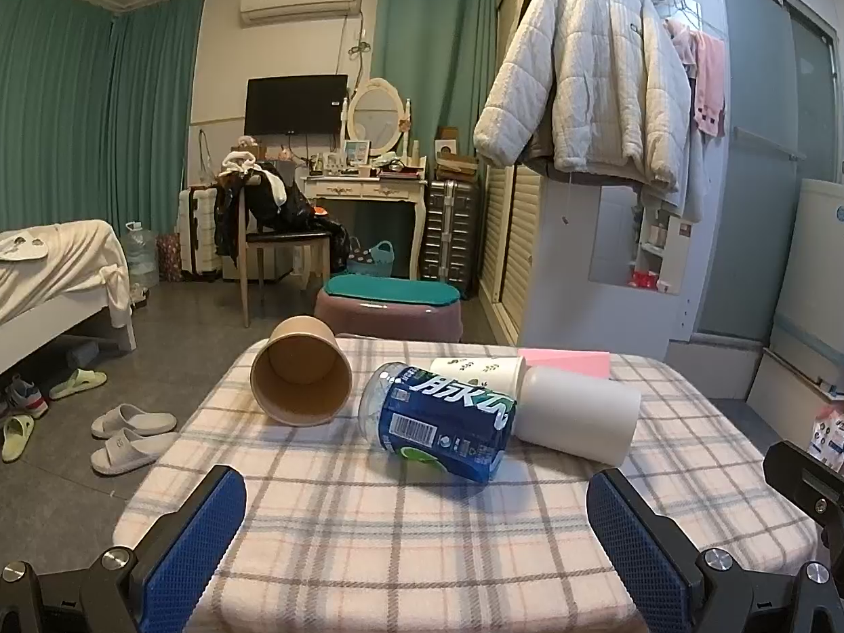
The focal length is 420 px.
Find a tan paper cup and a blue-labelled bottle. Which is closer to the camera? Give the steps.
Tan paper cup: at (300, 378), depth ~ 38.4 cm
Blue-labelled bottle: at (421, 415), depth ~ 29.8 cm
Compare the depths: 29.8 < 38.4
Answer: blue-labelled bottle
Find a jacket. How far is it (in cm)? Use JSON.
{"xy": [590, 47], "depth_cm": 87.8}
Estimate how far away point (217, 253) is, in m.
1.949
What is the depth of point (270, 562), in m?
0.223
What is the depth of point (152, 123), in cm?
254.5
